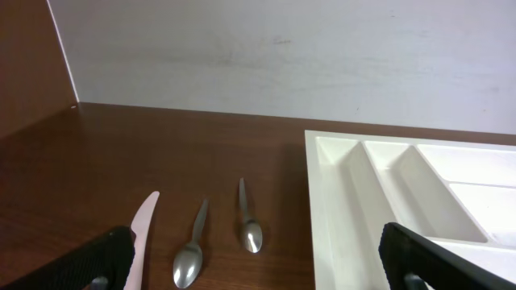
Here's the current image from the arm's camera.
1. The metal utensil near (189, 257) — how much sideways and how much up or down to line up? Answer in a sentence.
That's 7.2 centimeters to the left and 14.8 centimeters down.
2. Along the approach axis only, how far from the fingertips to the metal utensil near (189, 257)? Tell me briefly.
Looks like 11.9 centimeters.
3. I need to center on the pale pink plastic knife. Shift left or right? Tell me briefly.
From what I can see, left.
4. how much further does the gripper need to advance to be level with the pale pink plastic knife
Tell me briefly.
Approximately 17.6 centimeters.
